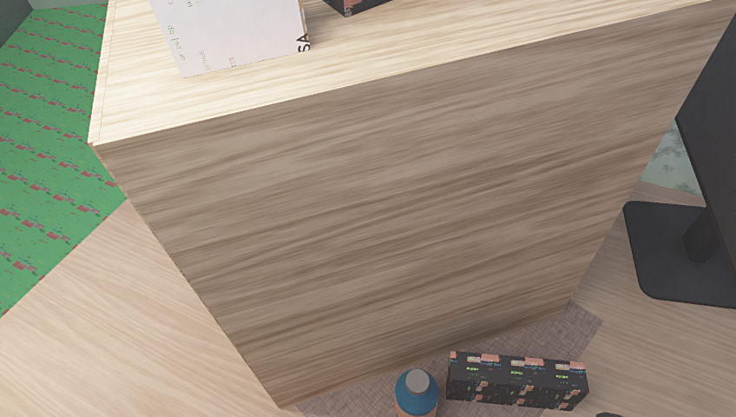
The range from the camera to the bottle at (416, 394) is 22.8 inches.
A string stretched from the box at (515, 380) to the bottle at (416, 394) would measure 5.6 inches.
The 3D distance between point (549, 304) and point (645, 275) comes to 8.7 inches.
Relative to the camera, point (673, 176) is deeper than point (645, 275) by 10.2 inches.
